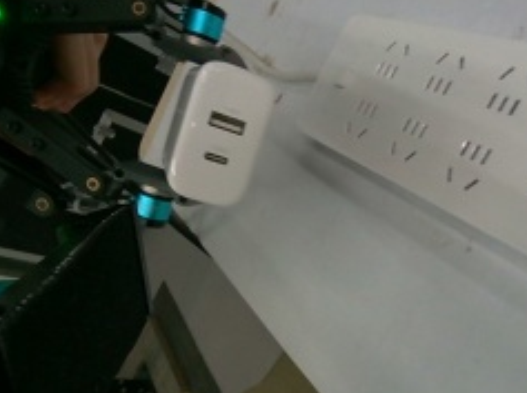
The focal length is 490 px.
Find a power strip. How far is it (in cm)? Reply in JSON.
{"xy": [525, 132], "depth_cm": 20.9}
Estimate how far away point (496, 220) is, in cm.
20.8
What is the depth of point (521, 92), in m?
0.216
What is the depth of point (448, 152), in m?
0.236
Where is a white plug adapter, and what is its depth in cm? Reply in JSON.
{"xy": [203, 134], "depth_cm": 16.3}
